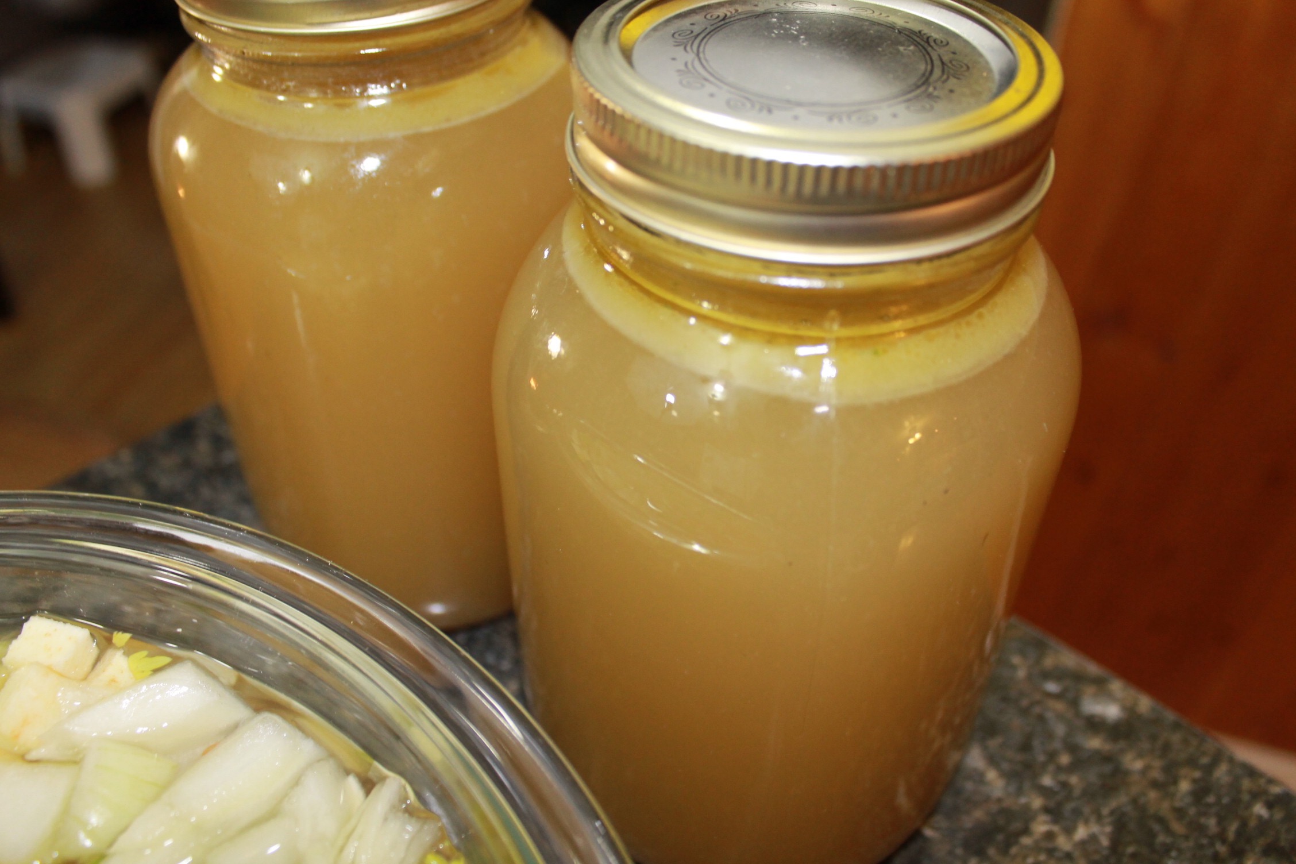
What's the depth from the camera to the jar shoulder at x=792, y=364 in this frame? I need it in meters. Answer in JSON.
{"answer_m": 0.262}

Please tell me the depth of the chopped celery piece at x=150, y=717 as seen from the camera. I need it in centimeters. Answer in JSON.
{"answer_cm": 28.8}

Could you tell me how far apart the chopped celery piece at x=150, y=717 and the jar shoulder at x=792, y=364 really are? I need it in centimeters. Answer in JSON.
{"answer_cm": 13.1}

